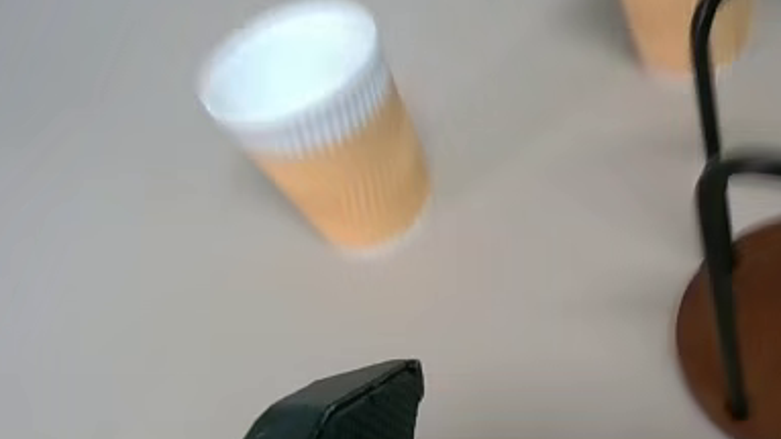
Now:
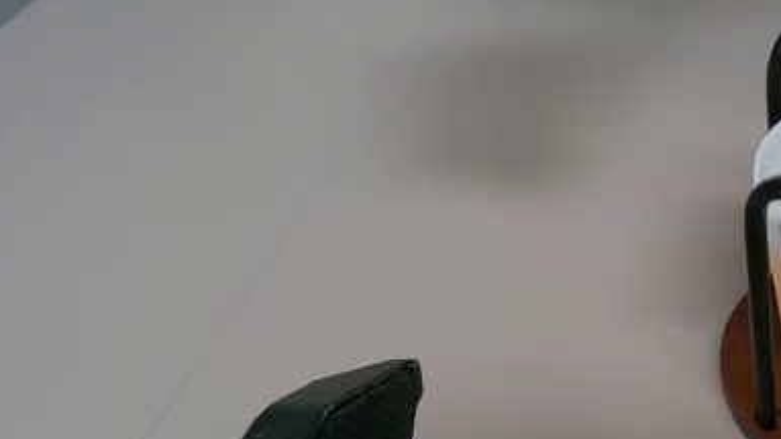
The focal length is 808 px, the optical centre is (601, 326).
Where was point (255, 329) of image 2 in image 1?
[162, 389]
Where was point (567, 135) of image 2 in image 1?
[474, 134]
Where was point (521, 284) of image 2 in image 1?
[449, 300]
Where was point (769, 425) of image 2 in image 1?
[741, 414]
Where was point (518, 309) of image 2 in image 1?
[450, 327]
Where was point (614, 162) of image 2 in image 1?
[528, 156]
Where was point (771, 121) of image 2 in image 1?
[699, 92]
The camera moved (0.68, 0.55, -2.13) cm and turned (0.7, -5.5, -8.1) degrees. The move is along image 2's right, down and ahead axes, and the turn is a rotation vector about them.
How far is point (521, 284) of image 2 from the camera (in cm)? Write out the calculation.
Match in image 1: (449, 300)
Lens distortion: small
Corrected for the turn = (449, 300) rotated by (-0.7, 5.5, 8.1) degrees = (532, 295)
Shift in x = 532 − 521 = 11 px
Pixels from centre = 532 − 601 = -69 px
Depth = (focal length × move right − pixels from centre × move ahead) / shift = (808 × 0.68 − (-69) × (-2.13)) / 11 = (549.44 − 146.97) / 11 = 402.47 / 11 = 36.6 cm
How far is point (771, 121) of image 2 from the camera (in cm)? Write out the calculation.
Match in image 1: (699, 92)
Lens distortion: small
Corrected for the turn = (699, 92) rotated by (-0.7, 5.5, 8.1) degrees = (810, 120)
Shift in x = 810 − 771 = 39 px
Pixels from centre = 810 − 601 = 209 px
Depth = (focal length × move right − pixels from centre × move ahead) / shift = (808 × 0.68 − 209 × (-2.13)) / 39 = (549.44 − (-445.17)) / 39 = 994.61 / 39 = 25.5 cm
